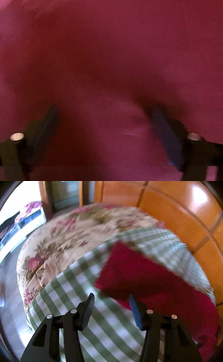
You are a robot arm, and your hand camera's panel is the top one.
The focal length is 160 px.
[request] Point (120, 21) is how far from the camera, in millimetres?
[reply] around 160 mm
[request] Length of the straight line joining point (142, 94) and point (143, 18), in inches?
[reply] around 3.4 in
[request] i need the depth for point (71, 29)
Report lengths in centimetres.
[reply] around 16.9 cm
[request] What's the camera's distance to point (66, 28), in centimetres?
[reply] around 17.1 cm
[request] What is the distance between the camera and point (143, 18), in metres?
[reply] around 0.157 m
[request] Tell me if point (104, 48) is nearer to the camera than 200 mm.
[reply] yes
